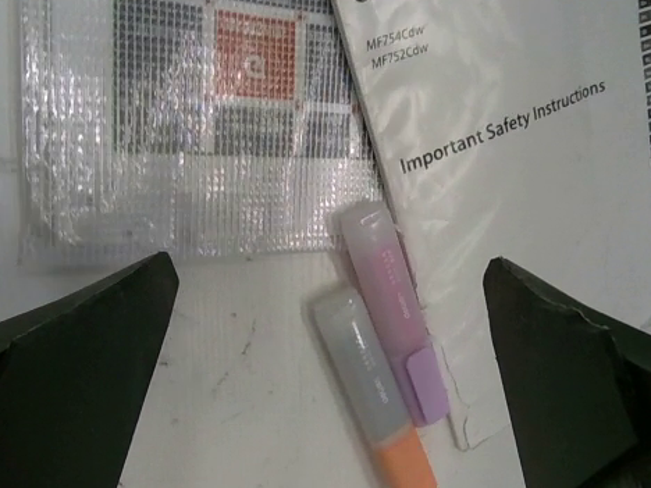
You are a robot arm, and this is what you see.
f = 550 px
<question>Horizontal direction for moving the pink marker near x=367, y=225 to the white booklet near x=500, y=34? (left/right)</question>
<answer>right</answer>
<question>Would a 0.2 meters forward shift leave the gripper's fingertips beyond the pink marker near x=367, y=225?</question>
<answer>yes</answer>
